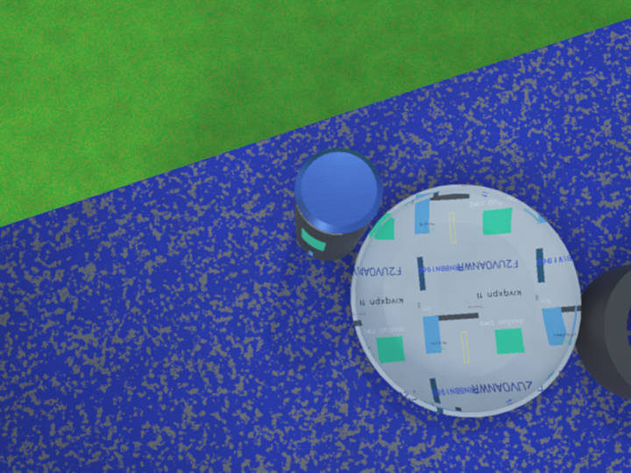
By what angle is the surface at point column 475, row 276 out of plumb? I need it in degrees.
90 deg
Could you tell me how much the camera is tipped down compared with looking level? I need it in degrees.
80 deg
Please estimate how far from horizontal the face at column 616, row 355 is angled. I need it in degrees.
0 deg
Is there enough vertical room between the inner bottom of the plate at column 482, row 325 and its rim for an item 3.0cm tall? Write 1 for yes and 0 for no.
0
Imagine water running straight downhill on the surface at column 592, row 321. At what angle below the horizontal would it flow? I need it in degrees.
90 deg
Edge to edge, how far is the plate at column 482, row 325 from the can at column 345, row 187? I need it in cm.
0.4cm
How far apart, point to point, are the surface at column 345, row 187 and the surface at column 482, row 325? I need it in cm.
19.4cm
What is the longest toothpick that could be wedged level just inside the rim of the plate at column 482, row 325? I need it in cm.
17.3cm
